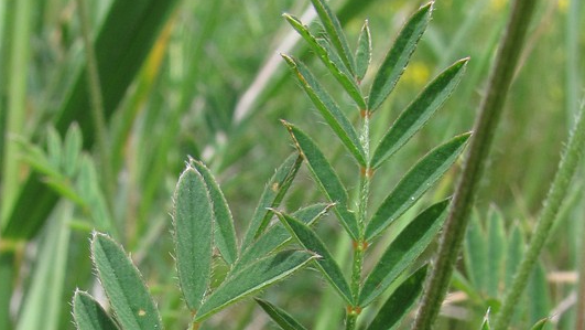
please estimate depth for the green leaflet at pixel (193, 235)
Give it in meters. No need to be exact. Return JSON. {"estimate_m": 0.17}
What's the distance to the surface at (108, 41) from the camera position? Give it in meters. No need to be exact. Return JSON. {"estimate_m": 0.32}
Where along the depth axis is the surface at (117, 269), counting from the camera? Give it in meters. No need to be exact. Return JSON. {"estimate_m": 0.18}
